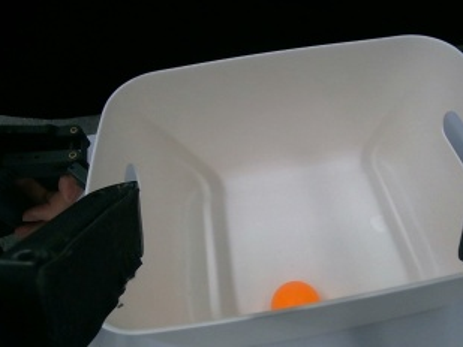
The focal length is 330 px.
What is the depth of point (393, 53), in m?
0.266
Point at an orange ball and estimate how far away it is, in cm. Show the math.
Location: (295, 295)
Edges: (271, 298), (315, 290)
Span in pixels = √((315 - 271)² + (298 - 290)²) = 45 px
Real span ≈ 3.9 cm
Depth = focal length · real span / span in pixels = 330 · 3.9 / 45 = 28.6 cm
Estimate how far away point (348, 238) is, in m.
0.315
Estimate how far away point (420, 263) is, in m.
0.296
